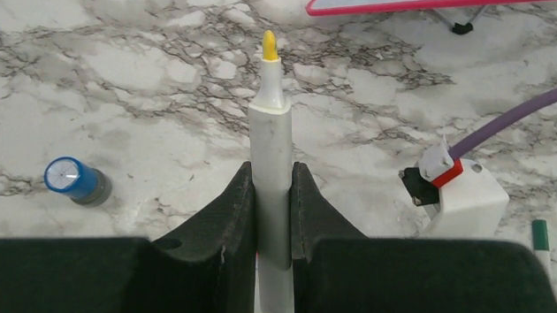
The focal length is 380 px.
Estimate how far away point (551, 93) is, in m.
0.193
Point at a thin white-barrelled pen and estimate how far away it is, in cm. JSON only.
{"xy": [269, 132], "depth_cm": 10.4}
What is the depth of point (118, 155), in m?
0.355
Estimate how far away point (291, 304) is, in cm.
13.4
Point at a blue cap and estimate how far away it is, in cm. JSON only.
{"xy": [76, 179], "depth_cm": 28.2}
